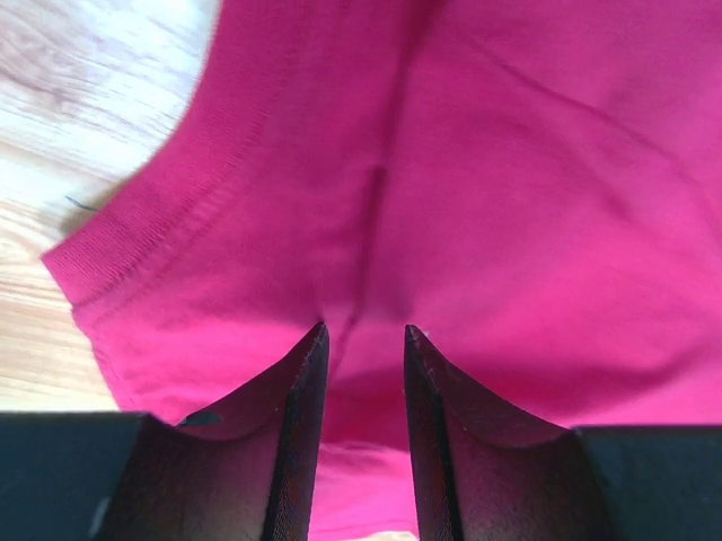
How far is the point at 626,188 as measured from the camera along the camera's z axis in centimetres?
12.7

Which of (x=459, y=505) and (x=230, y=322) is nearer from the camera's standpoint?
(x=459, y=505)

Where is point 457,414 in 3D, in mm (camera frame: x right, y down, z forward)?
(15, 24, 76)

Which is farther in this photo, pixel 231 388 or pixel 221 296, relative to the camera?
pixel 231 388

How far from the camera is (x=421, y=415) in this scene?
0.314ft

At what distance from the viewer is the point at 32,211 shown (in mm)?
113

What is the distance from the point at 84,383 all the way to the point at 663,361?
0.234 metres

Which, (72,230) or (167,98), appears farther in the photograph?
(72,230)

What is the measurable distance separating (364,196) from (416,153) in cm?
1.8

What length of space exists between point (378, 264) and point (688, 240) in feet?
0.334

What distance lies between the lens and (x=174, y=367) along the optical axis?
159 mm

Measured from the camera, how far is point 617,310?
0.164m

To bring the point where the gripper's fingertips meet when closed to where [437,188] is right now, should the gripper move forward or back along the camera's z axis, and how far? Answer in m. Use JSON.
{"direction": "back", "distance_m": 0.026}

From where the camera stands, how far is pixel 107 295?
5.07 inches

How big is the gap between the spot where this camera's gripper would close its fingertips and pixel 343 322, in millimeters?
10

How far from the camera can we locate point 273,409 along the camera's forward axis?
0.077 meters

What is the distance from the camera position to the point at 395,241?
0.438 ft

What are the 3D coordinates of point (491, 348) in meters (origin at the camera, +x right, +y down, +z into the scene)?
(0.048, 0.029, 0.173)

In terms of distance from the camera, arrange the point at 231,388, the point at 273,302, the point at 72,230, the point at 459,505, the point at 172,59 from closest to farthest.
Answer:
the point at 459,505
the point at 172,59
the point at 72,230
the point at 273,302
the point at 231,388

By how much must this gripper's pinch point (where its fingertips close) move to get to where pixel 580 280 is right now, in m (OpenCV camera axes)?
(0.075, -0.018, 0.003)

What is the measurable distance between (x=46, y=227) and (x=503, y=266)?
134mm

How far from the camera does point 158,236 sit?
12.0 cm

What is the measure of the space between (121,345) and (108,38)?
0.095 meters

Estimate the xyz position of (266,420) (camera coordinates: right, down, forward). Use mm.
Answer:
(-16, 23, 69)

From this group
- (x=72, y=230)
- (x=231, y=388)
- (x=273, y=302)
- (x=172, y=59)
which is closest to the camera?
(x=172, y=59)

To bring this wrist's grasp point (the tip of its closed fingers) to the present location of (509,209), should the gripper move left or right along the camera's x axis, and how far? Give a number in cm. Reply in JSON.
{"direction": "right", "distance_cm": 4.3}

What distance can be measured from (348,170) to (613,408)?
163mm
